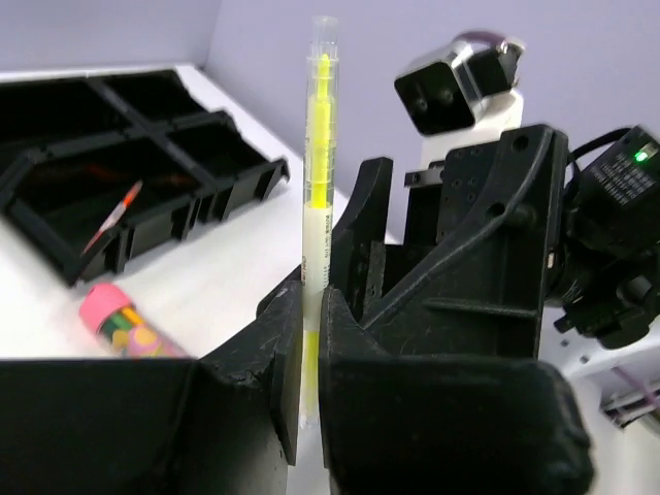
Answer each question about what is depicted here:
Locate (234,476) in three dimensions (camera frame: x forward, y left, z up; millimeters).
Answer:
(54, 13, -30)

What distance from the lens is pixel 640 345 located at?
0.372 meters

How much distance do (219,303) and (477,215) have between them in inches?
14.45

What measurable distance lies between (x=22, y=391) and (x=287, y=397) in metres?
0.049

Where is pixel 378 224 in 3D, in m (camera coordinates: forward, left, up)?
(0.233, -0.028, 0.015)

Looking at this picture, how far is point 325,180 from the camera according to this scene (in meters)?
0.136

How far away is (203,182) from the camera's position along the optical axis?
478mm

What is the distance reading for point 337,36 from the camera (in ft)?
2.230

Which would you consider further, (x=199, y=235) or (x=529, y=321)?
(x=199, y=235)

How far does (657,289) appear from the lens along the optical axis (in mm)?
240

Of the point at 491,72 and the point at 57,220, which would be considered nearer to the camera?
the point at 491,72

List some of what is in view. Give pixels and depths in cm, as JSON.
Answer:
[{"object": "thin yellow translucent pen", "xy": [317, 206], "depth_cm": 13.8}]

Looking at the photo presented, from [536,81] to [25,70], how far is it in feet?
2.433

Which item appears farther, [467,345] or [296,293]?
[467,345]

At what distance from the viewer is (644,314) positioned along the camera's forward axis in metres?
0.250

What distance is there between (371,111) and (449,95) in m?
0.509

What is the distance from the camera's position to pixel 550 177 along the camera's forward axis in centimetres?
16.1

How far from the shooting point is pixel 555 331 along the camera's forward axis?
404mm
